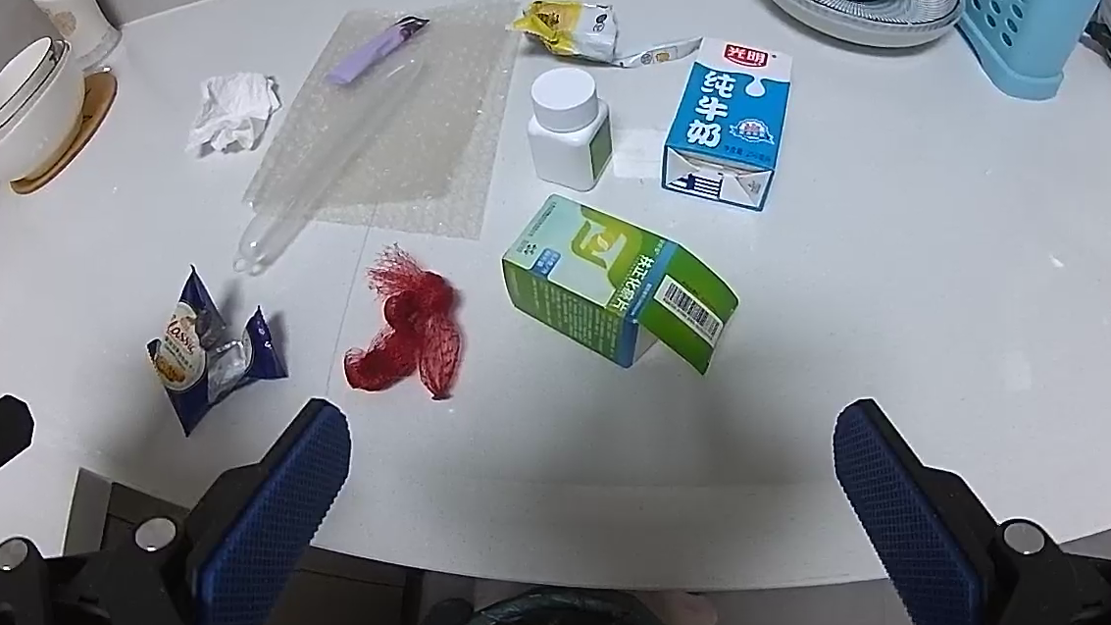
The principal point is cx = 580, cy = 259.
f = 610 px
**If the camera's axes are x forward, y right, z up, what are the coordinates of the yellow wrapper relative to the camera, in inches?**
(17.7, -0.7, 6.6)

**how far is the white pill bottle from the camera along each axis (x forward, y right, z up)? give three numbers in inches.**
(13.0, -0.6, 2.5)

